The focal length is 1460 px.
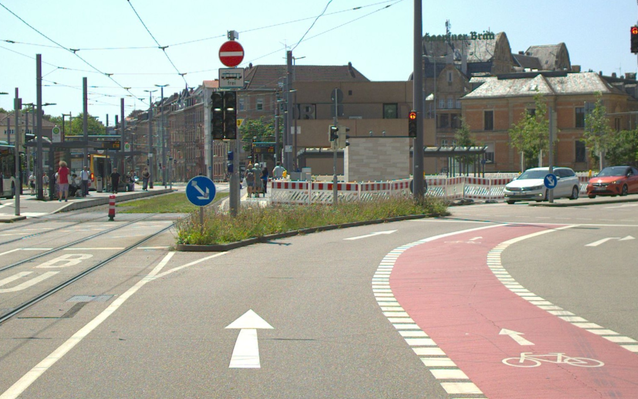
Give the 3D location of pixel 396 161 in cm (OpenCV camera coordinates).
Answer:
(343, -167, 6423)

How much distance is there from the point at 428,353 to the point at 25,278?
10.1 meters

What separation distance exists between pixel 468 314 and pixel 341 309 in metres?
1.52

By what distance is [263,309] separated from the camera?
16829mm

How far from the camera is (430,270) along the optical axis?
77.8 feet

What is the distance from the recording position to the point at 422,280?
858 inches

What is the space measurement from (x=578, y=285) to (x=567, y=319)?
5.30 meters

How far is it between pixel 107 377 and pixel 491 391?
296 centimetres

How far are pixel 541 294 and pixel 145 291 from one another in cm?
527

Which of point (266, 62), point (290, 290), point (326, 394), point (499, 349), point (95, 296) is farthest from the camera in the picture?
point (266, 62)

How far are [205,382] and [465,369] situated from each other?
2.19 m

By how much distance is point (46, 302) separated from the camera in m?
17.6

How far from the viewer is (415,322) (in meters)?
15.5

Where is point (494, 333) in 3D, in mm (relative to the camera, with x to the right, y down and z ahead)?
(1737, 1322, 14476)

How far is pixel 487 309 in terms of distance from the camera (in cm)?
1723

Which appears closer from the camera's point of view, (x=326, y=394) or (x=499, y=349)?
(x=326, y=394)

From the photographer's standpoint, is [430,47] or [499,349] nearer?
[499,349]

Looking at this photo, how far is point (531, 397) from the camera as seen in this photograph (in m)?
10.4

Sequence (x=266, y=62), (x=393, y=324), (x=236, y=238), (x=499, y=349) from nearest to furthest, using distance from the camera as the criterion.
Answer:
(x=499, y=349), (x=393, y=324), (x=236, y=238), (x=266, y=62)

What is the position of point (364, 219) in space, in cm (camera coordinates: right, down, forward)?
(122, 54, 3883)

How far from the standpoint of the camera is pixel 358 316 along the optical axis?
1602 centimetres

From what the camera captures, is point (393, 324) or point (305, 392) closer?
point (305, 392)

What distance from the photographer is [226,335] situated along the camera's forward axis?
14.2 metres
